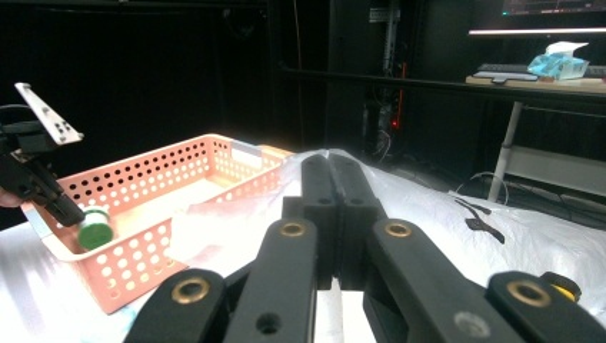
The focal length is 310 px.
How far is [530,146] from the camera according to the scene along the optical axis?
1.506m

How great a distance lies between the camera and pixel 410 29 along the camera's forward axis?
187.7 centimetres

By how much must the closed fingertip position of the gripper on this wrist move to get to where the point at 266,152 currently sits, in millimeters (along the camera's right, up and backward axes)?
(-65, 37, -378)

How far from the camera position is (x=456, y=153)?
177.6 cm

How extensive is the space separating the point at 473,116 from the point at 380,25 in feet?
2.630

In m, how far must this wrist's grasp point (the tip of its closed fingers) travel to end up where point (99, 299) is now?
0.304

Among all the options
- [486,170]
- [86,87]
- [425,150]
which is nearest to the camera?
[86,87]

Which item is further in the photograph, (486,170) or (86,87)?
(486,170)

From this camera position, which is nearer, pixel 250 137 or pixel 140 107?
pixel 140 107

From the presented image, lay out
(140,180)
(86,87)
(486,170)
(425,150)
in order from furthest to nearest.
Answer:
(425,150) → (486,170) → (86,87) → (140,180)

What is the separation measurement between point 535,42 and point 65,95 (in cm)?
194.1

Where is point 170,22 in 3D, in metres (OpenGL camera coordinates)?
(-0.532, 0.604, -1.250)

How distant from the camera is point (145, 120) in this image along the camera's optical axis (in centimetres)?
126.7

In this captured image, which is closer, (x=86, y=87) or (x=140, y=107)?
(x=86, y=87)

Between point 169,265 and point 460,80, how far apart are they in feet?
6.049

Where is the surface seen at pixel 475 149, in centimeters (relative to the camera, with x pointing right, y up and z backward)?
(94.1, 12.0, -168.3)

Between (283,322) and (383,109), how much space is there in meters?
2.128

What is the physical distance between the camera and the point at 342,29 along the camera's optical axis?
4.777ft

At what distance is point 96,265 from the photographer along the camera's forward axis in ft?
0.940

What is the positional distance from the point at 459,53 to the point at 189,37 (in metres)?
1.409

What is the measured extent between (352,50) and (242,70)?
0.564 metres

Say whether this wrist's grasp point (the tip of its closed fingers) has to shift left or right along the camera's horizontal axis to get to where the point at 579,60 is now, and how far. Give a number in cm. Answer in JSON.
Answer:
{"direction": "right", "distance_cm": 92.3}

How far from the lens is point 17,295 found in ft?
1.137

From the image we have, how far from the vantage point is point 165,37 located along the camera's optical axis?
125.0cm

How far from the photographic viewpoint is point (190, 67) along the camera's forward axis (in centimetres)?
137.8

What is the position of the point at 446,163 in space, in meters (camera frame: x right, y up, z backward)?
(0.856, 0.045, -1.839)

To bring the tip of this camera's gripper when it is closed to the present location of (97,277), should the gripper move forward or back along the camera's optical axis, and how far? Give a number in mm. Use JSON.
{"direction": "forward", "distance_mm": 179}
